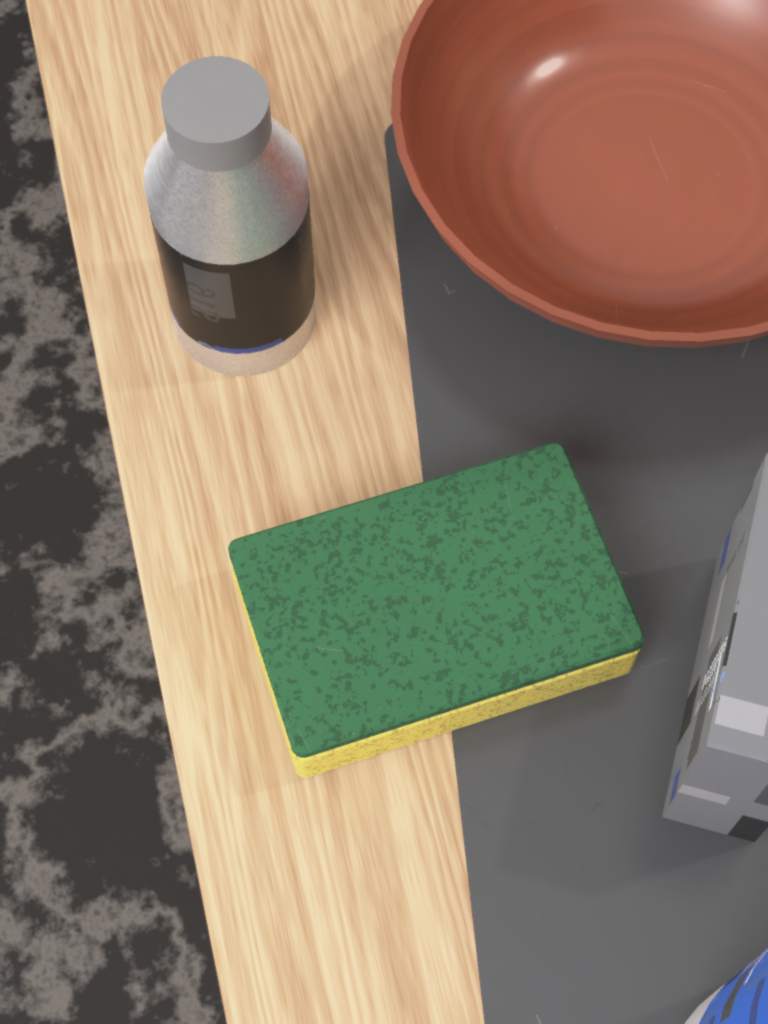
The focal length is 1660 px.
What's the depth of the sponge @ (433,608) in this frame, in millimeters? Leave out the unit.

489

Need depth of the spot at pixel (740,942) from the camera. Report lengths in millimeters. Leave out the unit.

476

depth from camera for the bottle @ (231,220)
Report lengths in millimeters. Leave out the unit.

477

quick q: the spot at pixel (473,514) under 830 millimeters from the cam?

yes

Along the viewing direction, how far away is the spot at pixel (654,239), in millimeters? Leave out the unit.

570

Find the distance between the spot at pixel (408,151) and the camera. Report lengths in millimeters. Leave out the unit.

538

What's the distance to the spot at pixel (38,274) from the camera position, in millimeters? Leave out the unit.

1642

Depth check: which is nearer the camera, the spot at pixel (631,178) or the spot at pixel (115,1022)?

spot at pixel (631,178)

